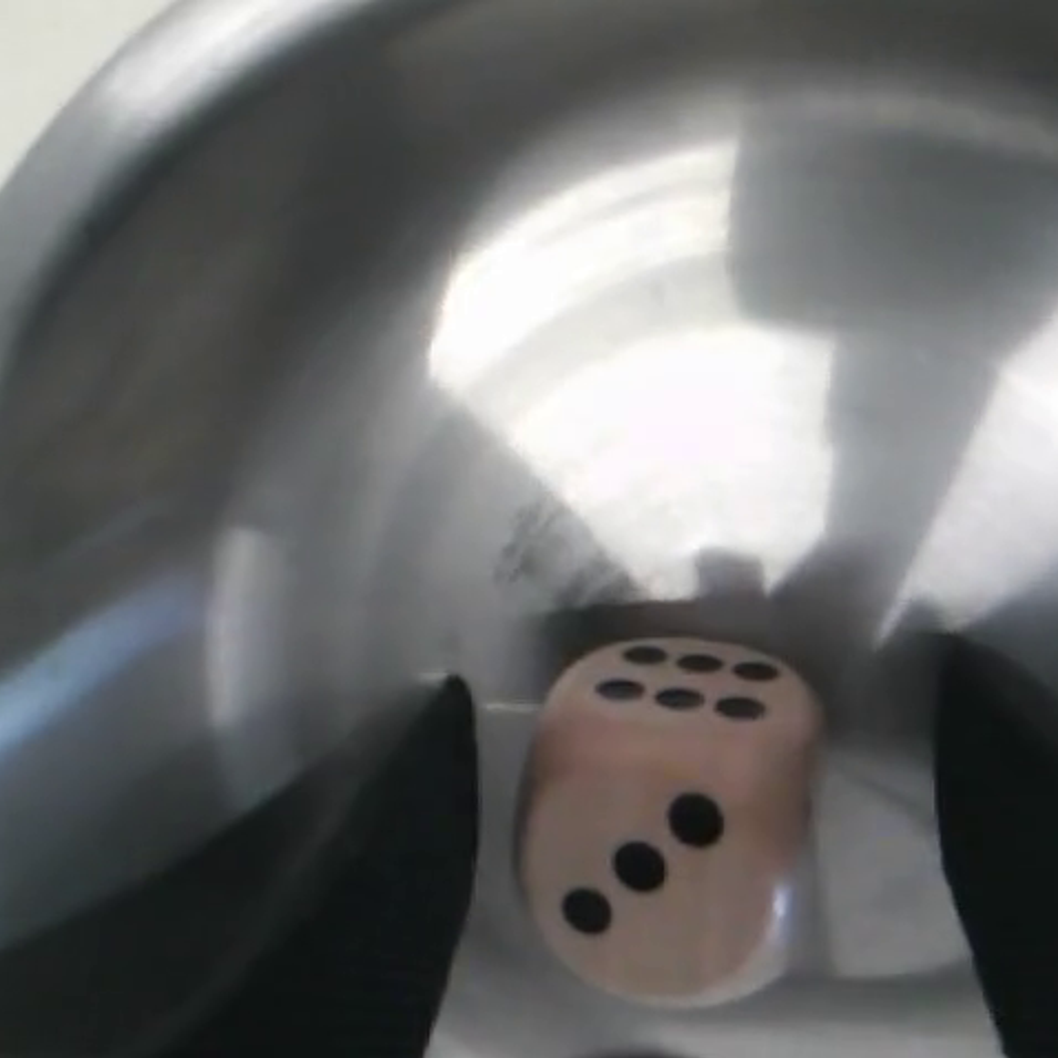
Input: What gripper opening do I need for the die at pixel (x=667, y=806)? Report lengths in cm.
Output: Somewhere near 2.7cm.
